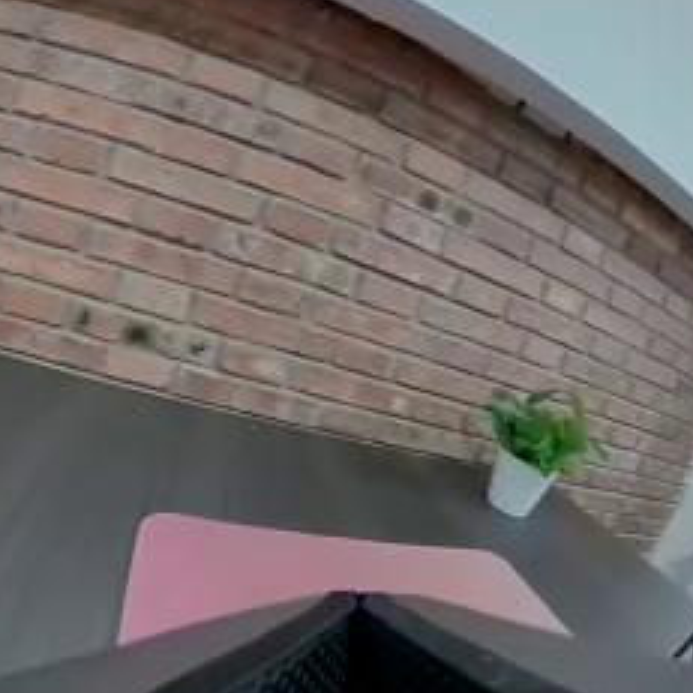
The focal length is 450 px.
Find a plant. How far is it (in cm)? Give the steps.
Location: (538, 427)
Edges: (527, 397), (564, 476)
Size in the image = √((564 - 527)² + (476 - 397)²) = 87 px
Actual size ≈ 14.6 cm
Depth = focal length × actual size / size in the image = 450 × 14.6 / 87 = 75.5 cm
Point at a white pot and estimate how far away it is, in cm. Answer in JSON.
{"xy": [517, 487], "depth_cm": 71.9}
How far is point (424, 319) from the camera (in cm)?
80.1
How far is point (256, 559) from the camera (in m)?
0.406
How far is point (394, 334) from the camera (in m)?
0.793
